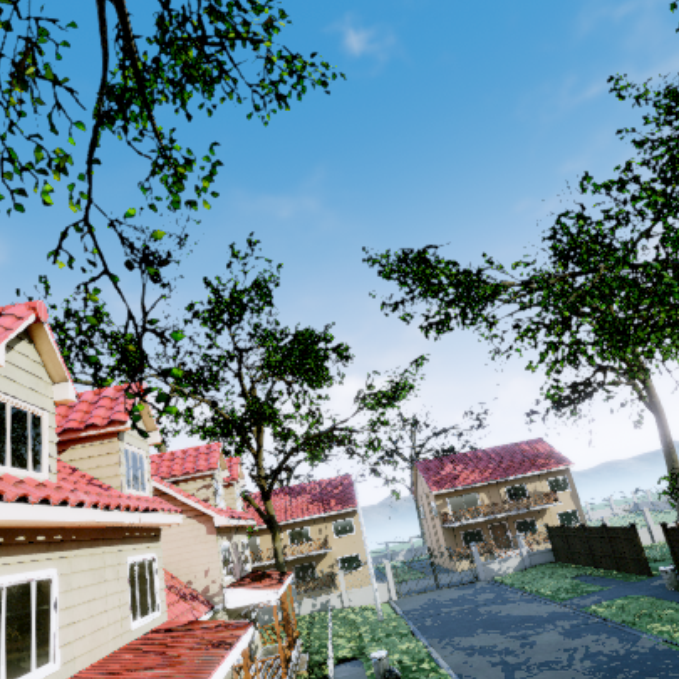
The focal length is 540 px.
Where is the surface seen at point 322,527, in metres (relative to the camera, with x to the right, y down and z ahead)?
(-1.50, 16.90, 47.63)

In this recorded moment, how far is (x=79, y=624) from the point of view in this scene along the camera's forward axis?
339 inches

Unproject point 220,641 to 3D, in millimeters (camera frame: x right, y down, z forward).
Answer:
(-2385, 6076, 10653)

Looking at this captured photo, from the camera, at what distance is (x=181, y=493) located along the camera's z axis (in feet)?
67.0

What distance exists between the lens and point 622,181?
424 inches

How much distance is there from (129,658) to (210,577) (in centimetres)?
1101

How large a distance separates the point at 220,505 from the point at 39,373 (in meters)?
14.8

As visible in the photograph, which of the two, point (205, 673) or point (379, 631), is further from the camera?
point (379, 631)

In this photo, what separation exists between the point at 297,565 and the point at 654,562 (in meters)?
28.0

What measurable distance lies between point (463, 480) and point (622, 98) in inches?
1331

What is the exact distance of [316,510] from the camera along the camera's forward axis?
4787 cm

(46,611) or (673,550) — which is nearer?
(46,611)

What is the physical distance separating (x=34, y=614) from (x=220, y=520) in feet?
42.6

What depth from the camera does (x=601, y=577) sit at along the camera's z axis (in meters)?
29.3

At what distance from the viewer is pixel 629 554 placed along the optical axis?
28163mm

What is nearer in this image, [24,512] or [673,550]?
[24,512]

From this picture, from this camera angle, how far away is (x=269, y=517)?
1380 inches

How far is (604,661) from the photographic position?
16.6 metres

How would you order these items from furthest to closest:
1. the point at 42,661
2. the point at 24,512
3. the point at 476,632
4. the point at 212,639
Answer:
the point at 476,632 > the point at 212,639 > the point at 42,661 > the point at 24,512

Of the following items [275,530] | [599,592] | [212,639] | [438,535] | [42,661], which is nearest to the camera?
[42,661]

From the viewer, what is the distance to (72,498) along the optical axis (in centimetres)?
812

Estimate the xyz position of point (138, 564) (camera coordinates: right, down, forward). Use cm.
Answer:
(-445, 500, 1179)

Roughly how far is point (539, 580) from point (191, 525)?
22.2 metres
